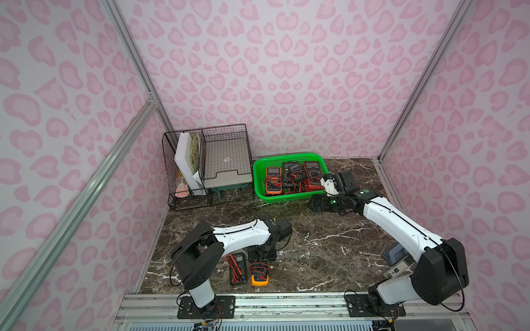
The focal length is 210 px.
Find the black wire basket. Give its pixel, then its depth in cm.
(195, 160), 97.6 cm
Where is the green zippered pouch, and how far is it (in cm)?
(227, 162), 93.4 cm
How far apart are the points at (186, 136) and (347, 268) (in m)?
0.910
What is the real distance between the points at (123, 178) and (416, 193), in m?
1.282
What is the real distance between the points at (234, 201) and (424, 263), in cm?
80.0
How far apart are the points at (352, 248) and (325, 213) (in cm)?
19.1
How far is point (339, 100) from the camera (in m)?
0.994
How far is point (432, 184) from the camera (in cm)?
89.6
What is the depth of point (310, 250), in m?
0.885
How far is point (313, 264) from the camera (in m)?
0.852
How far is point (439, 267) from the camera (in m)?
0.414
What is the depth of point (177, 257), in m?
0.472
